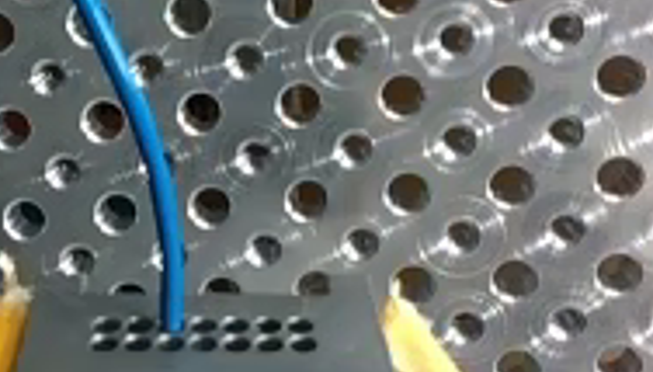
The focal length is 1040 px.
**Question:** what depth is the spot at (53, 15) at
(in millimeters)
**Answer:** 203

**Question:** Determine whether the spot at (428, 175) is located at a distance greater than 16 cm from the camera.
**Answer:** Yep.

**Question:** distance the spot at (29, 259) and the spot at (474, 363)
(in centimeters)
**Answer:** 9.7

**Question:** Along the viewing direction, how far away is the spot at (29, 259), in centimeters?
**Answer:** 21.8

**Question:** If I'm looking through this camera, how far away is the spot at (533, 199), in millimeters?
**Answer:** 216

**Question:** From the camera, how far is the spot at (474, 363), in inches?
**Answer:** 8.9

